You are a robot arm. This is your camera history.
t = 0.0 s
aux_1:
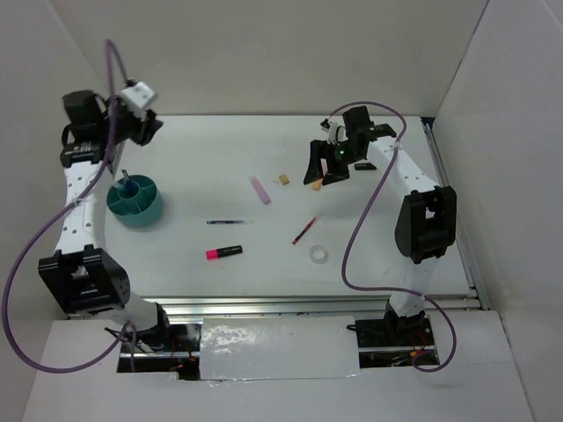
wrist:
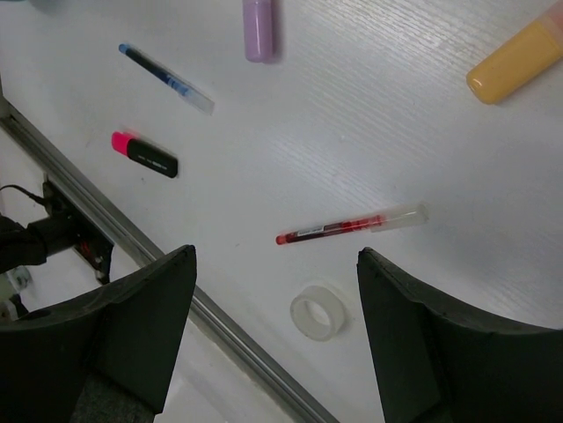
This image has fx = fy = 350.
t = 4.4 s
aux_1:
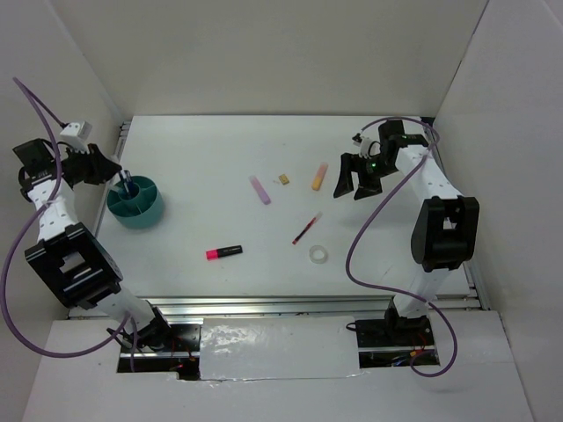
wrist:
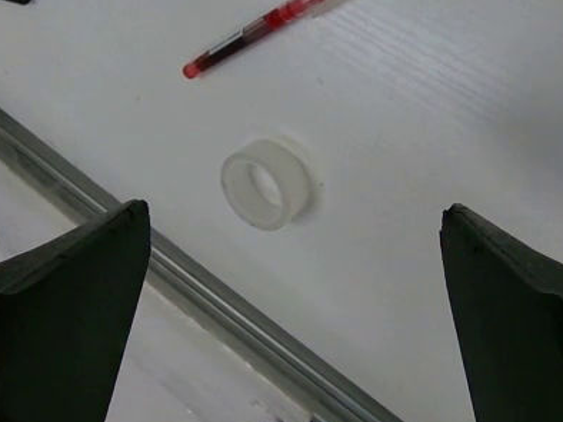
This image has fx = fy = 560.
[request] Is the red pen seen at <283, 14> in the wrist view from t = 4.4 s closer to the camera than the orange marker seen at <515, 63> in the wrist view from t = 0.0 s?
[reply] no
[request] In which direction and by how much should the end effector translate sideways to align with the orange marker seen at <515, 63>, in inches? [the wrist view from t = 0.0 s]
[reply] right 5.0
